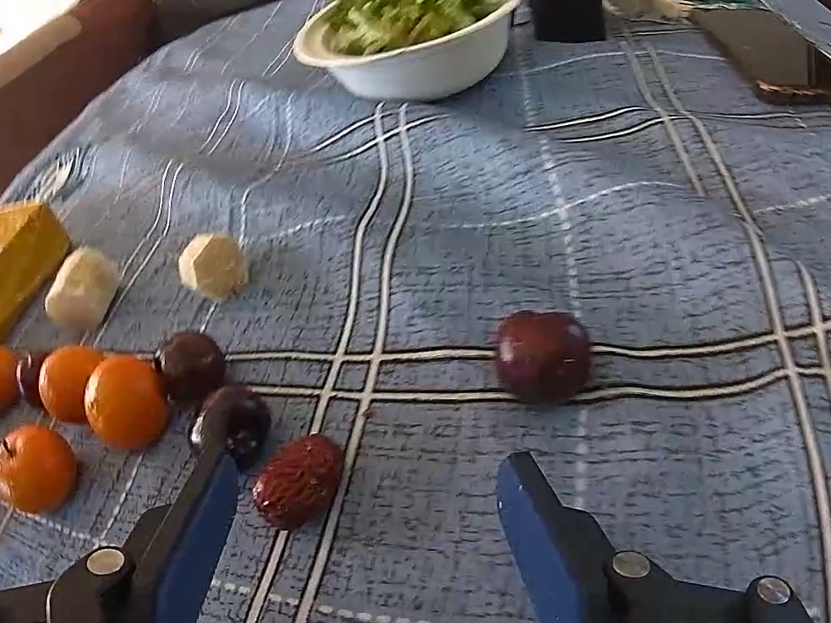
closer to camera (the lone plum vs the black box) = The lone plum.
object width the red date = 1.2 in.
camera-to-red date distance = 5.6 in.
